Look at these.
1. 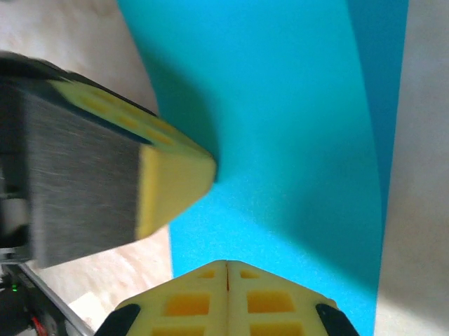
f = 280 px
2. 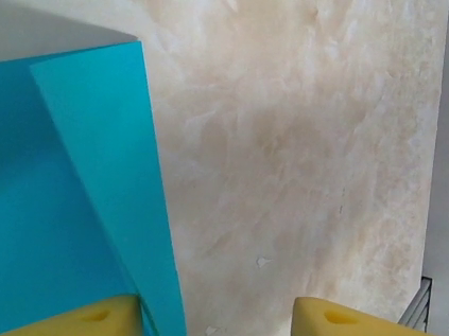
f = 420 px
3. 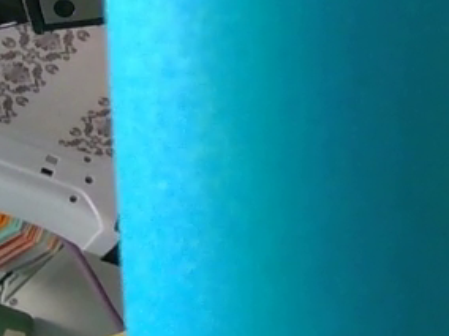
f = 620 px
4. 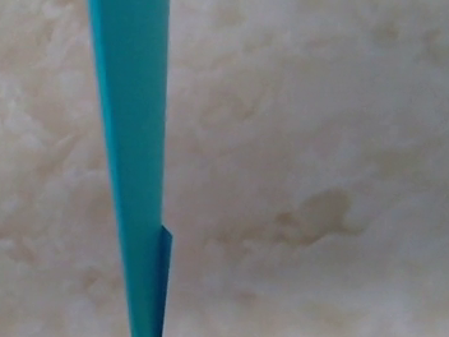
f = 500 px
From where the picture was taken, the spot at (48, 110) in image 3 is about 80.8 cm away.
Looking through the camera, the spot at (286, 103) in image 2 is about 24.6 cm away.
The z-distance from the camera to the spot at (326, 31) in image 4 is 31.4 cm.
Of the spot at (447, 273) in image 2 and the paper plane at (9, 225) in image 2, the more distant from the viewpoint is the spot at (447, 273) in image 2.
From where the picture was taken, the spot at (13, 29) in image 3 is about 73.5 cm away.
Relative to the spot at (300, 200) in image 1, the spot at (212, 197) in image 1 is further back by 2.6 cm.
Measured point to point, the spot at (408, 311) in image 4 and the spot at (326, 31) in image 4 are 16.4 cm apart.
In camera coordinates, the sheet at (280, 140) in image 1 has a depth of 9.8 cm.
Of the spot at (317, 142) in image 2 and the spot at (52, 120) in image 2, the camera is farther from the spot at (317, 142) in image 2.
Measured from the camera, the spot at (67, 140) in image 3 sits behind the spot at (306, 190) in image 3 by 79.4 cm.
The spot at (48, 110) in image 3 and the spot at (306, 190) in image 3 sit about 79.6 cm from each other.
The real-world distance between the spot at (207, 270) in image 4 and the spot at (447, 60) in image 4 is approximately 16.7 cm.
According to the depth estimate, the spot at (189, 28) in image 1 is 11.0 cm from the camera.
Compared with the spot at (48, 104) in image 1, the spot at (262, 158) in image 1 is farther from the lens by 3.1 cm.
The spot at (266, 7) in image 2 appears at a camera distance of 21.6 cm.
